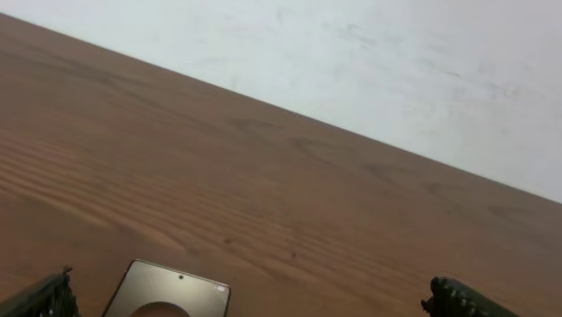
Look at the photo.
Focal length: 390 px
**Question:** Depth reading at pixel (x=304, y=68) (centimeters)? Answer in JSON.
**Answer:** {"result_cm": 59.3}

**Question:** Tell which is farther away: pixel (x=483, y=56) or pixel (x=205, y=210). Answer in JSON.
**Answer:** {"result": "pixel (x=483, y=56)"}

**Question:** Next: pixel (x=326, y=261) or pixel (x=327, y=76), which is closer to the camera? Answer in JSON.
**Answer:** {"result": "pixel (x=326, y=261)"}

